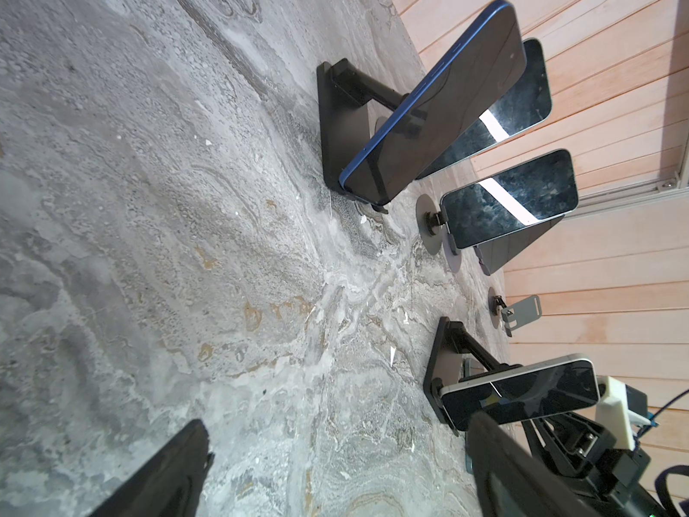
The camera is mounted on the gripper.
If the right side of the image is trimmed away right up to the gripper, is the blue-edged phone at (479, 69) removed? Yes
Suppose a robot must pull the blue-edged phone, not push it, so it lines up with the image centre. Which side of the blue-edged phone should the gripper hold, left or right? Left
